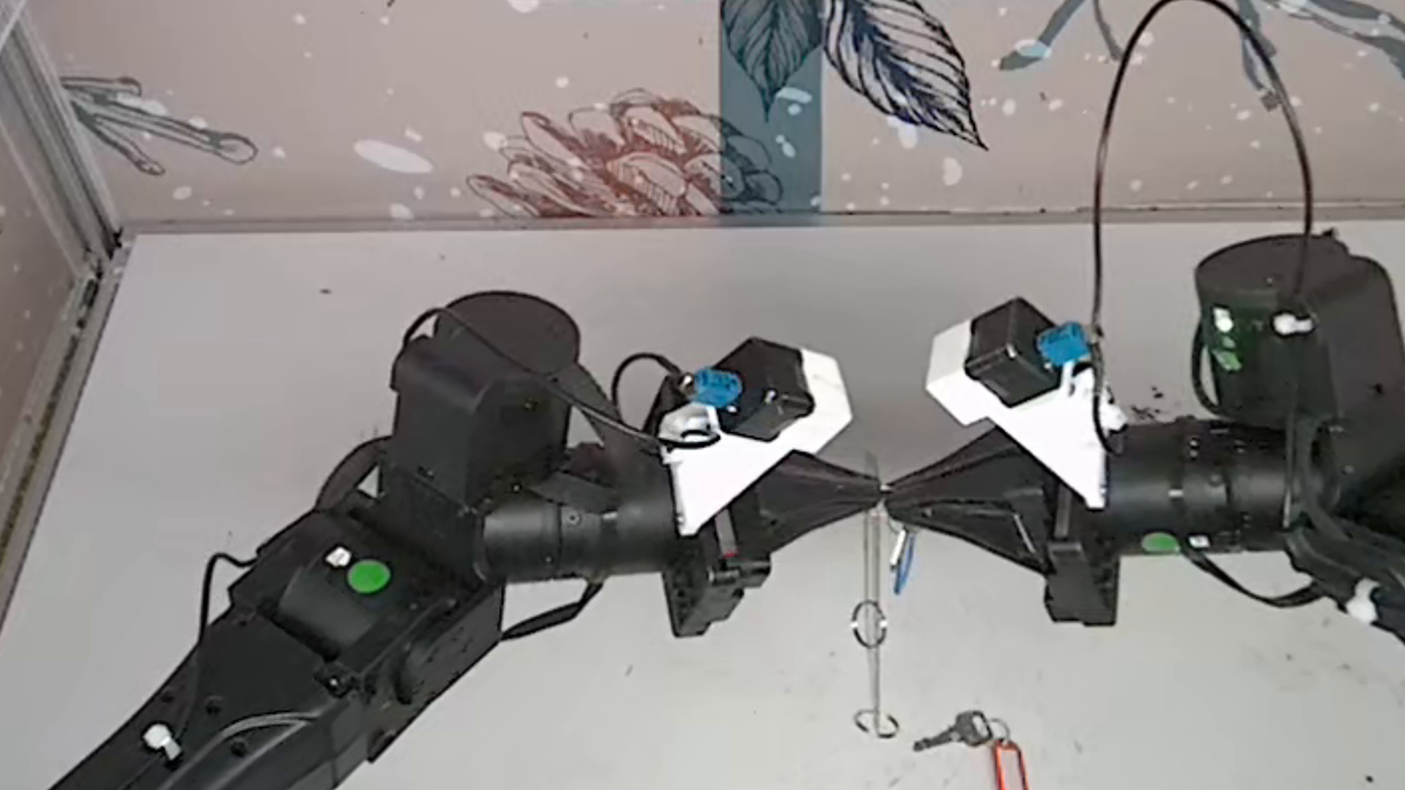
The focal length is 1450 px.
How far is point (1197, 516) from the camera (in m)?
0.590
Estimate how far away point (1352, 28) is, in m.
1.158
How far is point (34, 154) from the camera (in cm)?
121.1
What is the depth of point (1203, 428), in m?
0.603
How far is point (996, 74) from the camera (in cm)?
119.1
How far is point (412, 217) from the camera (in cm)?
129.9
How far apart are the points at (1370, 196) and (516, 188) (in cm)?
75.5
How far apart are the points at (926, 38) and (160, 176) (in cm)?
67.3
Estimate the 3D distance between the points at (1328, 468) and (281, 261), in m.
0.936
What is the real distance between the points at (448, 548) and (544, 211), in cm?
75.3
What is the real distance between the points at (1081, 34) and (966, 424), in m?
0.668
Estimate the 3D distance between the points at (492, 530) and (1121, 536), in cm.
26.2
